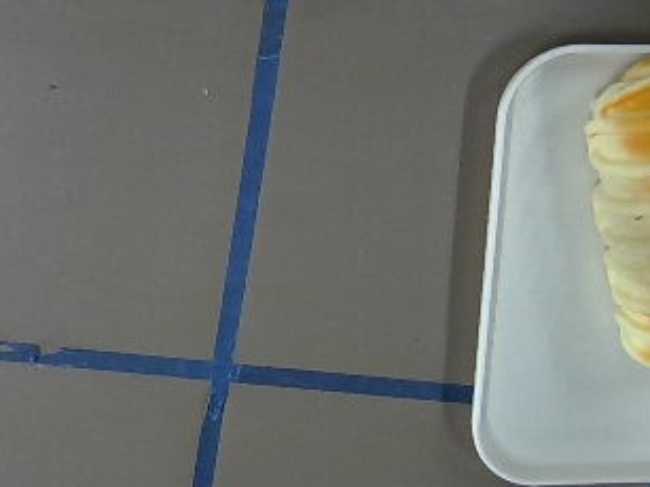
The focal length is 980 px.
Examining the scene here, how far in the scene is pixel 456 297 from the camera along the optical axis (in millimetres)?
482

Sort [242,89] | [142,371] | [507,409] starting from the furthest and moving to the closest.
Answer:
[507,409] > [142,371] > [242,89]

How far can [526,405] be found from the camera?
1.649 ft

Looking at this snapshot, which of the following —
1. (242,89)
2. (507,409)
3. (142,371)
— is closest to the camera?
(242,89)

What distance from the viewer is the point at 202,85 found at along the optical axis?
431 millimetres

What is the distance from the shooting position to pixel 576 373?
502mm

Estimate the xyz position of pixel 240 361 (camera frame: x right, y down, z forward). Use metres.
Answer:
(-0.041, 0.056, 0.476)

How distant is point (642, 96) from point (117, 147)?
0.229 meters

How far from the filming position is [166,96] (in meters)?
0.430

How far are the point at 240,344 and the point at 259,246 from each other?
0.163 feet

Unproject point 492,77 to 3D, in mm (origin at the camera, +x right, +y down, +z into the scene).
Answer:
(75, -75, 450)

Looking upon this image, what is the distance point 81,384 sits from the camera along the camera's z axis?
467 millimetres

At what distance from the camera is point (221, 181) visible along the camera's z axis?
446mm

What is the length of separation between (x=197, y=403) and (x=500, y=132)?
0.631 ft

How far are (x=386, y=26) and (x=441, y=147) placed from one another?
0.062 metres

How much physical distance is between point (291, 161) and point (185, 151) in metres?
0.048

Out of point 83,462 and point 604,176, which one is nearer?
point 604,176

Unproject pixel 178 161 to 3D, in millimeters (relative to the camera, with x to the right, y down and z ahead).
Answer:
(-66, -37, 440)

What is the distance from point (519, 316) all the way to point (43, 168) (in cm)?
23.6

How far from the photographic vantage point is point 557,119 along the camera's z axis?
458 millimetres

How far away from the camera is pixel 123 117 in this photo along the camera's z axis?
430 millimetres

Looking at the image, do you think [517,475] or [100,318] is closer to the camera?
[100,318]

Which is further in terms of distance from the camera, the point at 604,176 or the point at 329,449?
the point at 329,449
